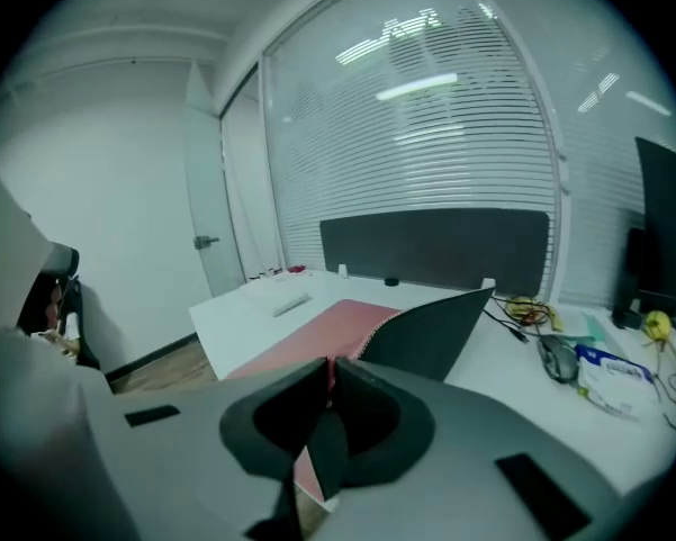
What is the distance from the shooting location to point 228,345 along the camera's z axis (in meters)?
0.339

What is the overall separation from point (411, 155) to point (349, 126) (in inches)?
11.15

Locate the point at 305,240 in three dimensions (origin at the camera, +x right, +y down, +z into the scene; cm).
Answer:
(-17.1, -15.9, 87.1)

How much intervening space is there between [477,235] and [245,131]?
1846mm

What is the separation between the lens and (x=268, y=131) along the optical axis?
0.806 meters

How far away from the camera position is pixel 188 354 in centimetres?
122.1

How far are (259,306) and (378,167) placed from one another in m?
0.628

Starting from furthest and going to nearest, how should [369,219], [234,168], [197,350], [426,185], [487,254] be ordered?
[234,168]
[197,350]
[369,219]
[426,185]
[487,254]

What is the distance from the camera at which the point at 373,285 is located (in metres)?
0.595

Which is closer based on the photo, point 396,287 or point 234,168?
point 396,287

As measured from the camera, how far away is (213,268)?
152.9 centimetres

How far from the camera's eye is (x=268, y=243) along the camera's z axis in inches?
70.91

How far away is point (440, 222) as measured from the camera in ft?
1.442

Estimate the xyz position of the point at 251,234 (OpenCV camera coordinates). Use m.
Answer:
(-0.954, -0.400, 1.732)

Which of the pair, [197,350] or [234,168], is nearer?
[197,350]

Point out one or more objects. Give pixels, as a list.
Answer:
- dark underside (432, 332)

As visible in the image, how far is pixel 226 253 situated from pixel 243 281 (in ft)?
1.188

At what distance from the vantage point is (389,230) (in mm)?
545
